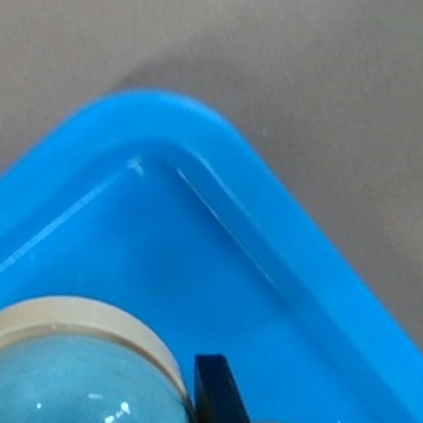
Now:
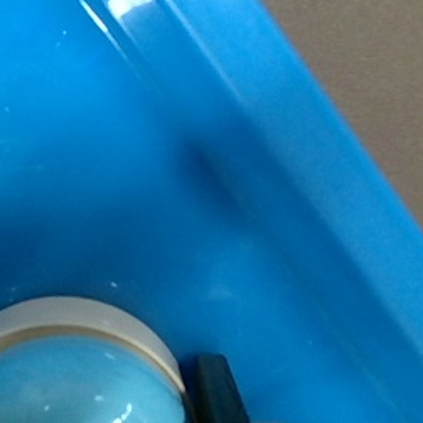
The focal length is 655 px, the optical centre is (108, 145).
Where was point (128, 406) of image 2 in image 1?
moved
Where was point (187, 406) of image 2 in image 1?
on the gripper
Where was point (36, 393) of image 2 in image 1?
moved
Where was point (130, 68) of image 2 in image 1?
[214, 228]
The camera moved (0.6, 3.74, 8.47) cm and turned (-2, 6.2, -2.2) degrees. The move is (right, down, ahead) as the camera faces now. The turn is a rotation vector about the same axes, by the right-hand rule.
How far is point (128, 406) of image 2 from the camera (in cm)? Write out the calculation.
Same point in image 1: it moved, so can't triangulate
Depth: about 12.2 cm
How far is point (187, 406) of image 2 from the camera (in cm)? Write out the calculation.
Same point in image 1: it moves with the camera, so can't triangulate
Depth: about 13.4 cm
